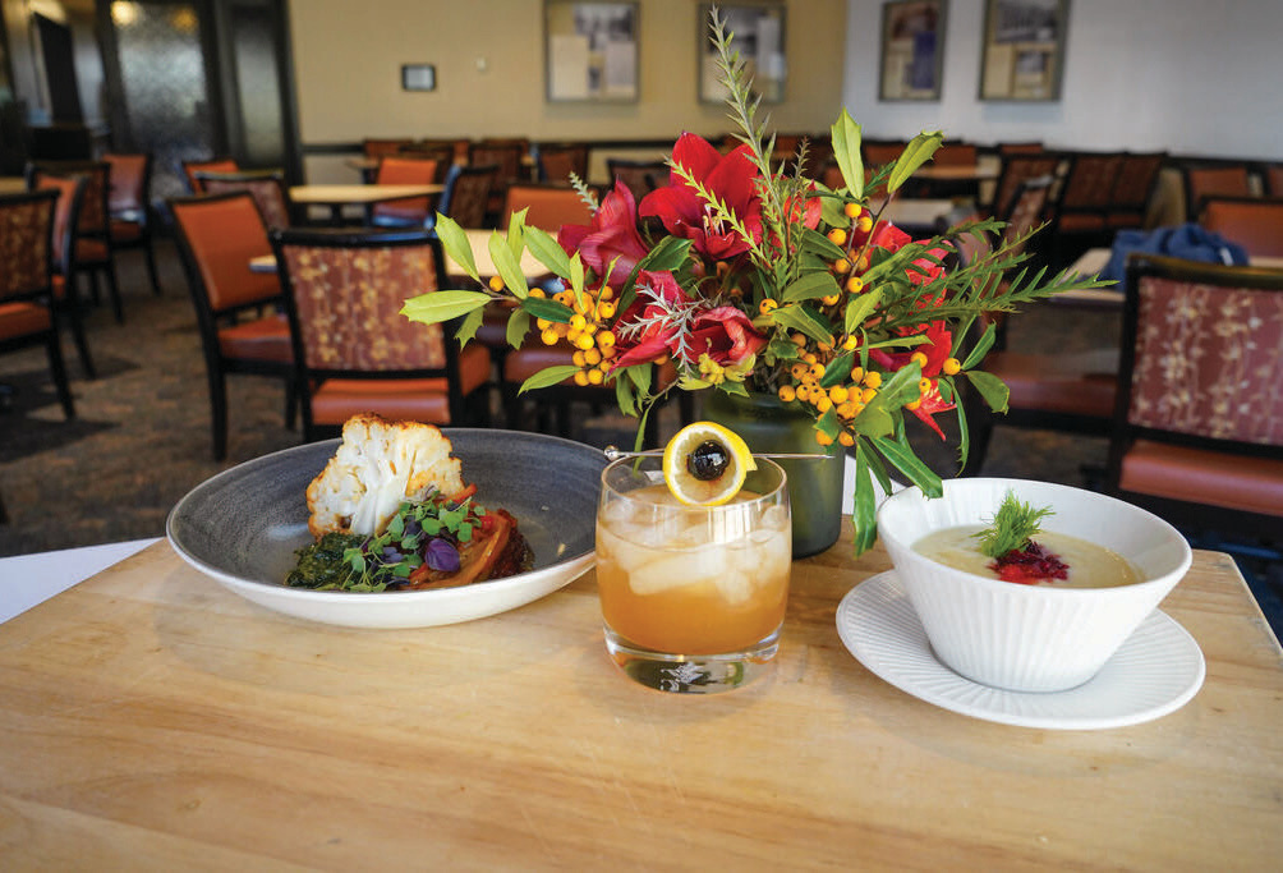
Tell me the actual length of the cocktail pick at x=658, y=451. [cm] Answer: 11 centimetres.
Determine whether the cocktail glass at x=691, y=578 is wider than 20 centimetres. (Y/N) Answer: N.
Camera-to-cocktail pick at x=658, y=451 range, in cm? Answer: 65 centimetres.
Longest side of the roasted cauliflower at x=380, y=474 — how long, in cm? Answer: 8 centimetres.
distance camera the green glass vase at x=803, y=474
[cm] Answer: 75 centimetres.
